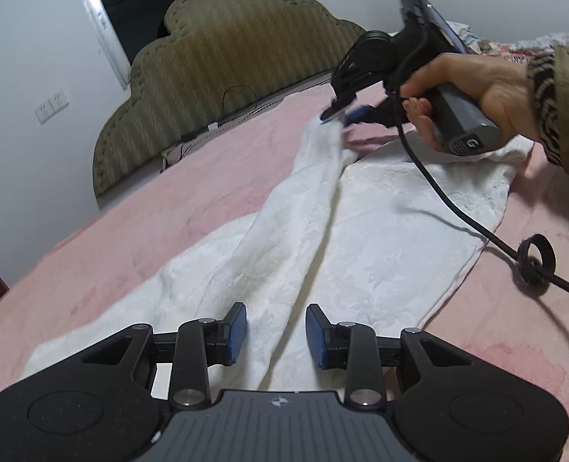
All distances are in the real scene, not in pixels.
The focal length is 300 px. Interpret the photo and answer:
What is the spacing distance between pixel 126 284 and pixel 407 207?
0.270m

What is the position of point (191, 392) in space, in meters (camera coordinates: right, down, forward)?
(-0.021, 0.037, 0.060)

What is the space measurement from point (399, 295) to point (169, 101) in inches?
56.85

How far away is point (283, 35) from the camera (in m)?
1.453

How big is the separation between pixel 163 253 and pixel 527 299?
0.314 metres

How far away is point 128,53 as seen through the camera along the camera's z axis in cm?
117.5

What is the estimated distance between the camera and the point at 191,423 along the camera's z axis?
0.164ft

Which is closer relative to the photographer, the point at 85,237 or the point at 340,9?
the point at 85,237

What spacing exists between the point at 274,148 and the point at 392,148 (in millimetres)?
209

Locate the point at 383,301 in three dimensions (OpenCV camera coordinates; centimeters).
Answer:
(5.2, 3.7, 14.9)

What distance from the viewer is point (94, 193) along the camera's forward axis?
48.18 inches

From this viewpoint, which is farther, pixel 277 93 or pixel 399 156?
pixel 277 93

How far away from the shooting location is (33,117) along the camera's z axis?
96.8 centimetres

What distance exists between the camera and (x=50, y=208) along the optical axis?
111.6cm

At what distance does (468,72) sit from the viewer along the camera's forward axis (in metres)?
0.167

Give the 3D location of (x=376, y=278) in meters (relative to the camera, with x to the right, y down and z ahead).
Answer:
(0.052, 0.027, 0.164)

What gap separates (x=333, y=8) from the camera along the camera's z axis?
1571 mm

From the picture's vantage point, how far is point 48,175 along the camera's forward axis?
1075mm

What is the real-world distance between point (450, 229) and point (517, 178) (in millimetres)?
87

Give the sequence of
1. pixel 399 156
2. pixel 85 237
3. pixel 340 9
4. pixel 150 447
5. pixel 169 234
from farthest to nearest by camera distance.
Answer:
pixel 340 9 → pixel 85 237 → pixel 169 234 → pixel 399 156 → pixel 150 447

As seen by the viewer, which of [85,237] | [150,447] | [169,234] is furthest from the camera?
[85,237]

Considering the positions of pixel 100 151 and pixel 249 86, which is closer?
pixel 100 151

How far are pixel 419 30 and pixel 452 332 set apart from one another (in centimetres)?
24.7
